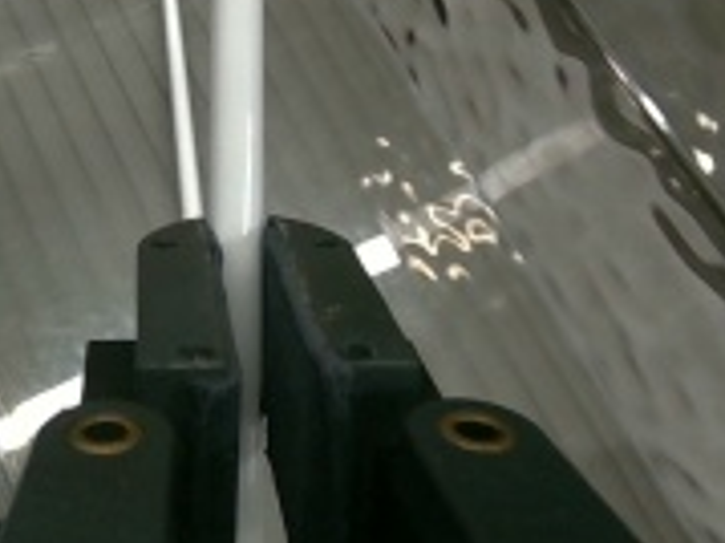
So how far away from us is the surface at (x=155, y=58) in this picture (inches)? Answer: ~10.0 inches
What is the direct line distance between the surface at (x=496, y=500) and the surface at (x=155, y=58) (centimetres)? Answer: ~21.7 centimetres
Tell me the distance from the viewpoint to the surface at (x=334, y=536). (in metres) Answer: ~0.080 metres
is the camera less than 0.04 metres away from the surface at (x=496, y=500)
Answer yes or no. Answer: No
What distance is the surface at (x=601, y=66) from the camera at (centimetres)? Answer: ~19.5 centimetres
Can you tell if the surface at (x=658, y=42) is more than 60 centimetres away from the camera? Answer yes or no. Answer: No
